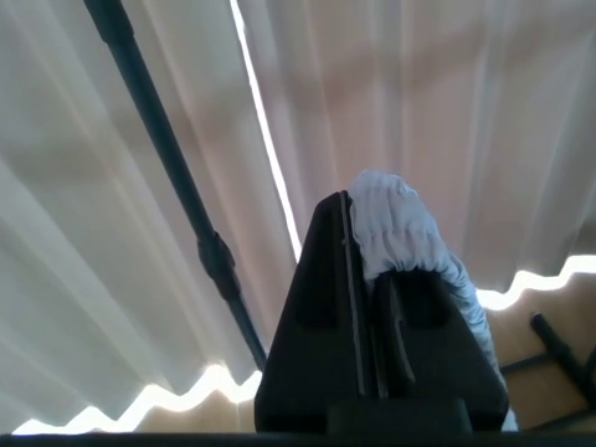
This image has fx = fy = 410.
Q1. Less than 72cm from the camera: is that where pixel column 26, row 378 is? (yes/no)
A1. no

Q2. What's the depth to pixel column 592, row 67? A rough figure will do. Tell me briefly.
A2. Looks like 75cm.

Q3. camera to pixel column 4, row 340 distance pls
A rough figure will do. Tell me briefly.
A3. Looks like 88cm.

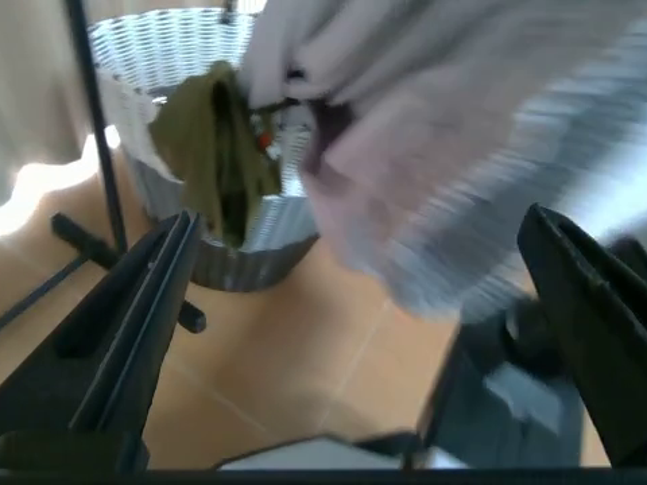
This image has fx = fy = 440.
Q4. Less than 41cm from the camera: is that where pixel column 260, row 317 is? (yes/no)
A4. no

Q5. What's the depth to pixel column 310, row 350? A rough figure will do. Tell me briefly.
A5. Looks like 94cm.

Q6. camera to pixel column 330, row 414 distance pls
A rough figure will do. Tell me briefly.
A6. Looks like 87cm.

